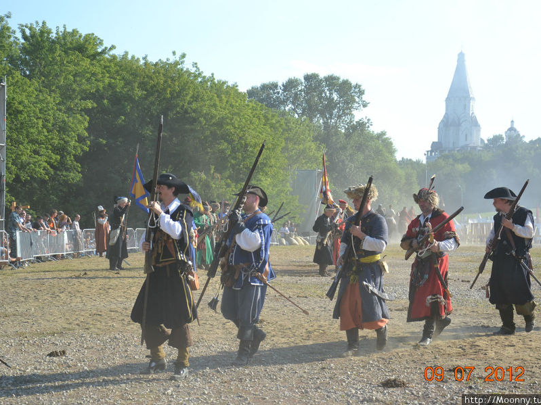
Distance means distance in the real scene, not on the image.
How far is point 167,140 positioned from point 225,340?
28842 millimetres

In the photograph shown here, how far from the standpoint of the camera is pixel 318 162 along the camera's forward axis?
68.1 meters

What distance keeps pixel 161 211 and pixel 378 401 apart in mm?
2489

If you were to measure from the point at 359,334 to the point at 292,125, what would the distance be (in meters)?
57.4

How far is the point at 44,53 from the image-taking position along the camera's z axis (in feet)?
126

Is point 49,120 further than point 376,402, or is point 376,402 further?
point 49,120

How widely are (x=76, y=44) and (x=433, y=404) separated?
40257 mm

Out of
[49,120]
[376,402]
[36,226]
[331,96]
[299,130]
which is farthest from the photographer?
[331,96]

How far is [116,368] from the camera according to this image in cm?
675

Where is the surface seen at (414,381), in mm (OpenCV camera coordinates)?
(1302, 1628, 6119)

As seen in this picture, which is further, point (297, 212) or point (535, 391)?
point (297, 212)

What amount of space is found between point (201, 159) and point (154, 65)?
22.3ft

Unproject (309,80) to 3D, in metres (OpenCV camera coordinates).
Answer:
(4.55, -14.19, 78.20)

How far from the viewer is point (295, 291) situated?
13.3 meters

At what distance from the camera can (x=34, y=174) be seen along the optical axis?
32078 millimetres

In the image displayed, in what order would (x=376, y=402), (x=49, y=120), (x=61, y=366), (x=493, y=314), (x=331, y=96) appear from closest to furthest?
(x=376, y=402), (x=61, y=366), (x=493, y=314), (x=49, y=120), (x=331, y=96)

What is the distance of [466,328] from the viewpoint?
8.92 m

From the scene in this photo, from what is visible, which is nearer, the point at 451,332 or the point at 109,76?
the point at 451,332

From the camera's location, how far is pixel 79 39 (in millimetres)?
42353

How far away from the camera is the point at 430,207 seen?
311 inches

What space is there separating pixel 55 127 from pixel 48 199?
3.85 meters

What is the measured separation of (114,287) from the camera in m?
13.7

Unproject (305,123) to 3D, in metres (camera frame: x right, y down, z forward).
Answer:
(3.62, -8.14, 69.40)
